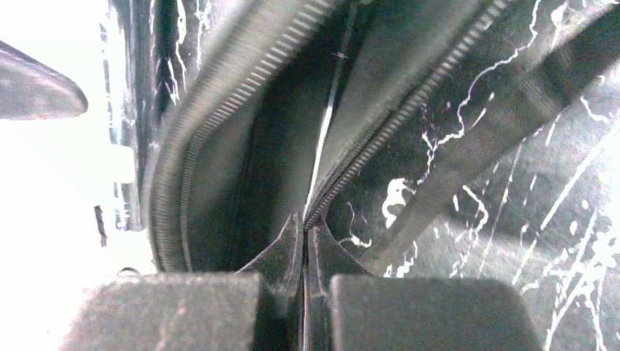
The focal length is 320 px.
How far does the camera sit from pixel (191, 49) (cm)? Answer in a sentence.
I'd say 30.2 cm.
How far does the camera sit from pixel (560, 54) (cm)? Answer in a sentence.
I'd say 13.2 cm.
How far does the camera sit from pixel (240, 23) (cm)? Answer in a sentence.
I'd say 8.9 cm.
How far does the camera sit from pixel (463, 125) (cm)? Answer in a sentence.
I'd say 16.4 cm.
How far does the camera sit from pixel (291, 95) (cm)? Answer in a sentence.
I'd say 20.8 cm.
